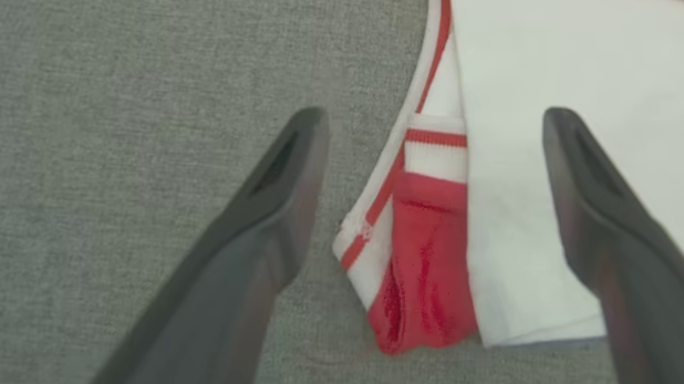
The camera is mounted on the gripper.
[request] farther from camera: the spot at 404,328 than the spot at 266,31? (Y/N)
[reply] N
[request] farther from camera: the spot at 258,300 than the spot at 124,141? (Y/N)
[reply] N
[request] farther from camera: the spot at 61,70 than the spot at 592,187? (Y/N)
[reply] Y
[request] How far is the spot at 592,187 to the spot at 258,300 (cm)? No need to be exact. Number only.
[reply] 5
